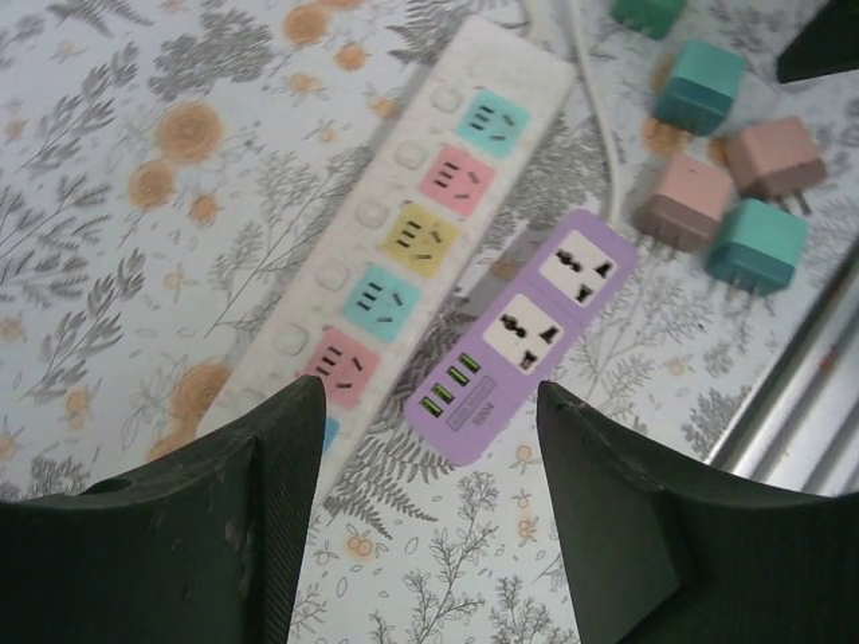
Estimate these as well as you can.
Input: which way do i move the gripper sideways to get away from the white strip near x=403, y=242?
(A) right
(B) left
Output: A
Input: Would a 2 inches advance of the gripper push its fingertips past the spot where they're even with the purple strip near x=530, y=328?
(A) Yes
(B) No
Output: B
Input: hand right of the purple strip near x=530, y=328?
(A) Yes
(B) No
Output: B
